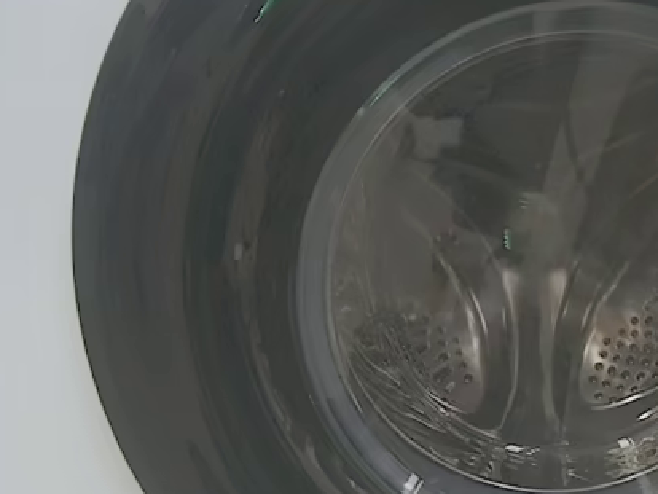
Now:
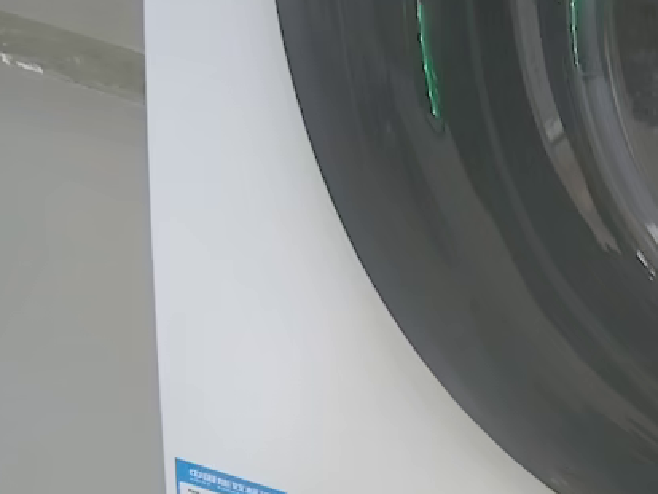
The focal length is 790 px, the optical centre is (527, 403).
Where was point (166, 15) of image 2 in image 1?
[9, 366]
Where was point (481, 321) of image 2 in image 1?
out of view
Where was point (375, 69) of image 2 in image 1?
[169, 398]
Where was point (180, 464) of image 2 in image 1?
out of view
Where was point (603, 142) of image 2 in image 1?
[348, 422]
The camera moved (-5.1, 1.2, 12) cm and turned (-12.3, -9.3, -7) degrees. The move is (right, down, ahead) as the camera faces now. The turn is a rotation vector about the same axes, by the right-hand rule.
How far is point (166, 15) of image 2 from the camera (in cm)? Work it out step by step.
Match in image 1: (9, 366)
Lens distortion: too large to triangulate
Depth ≈ 28.6 cm
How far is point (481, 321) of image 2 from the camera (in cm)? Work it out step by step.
Match in image 1: out of view, so can't triangulate
Depth ≈ 31.9 cm
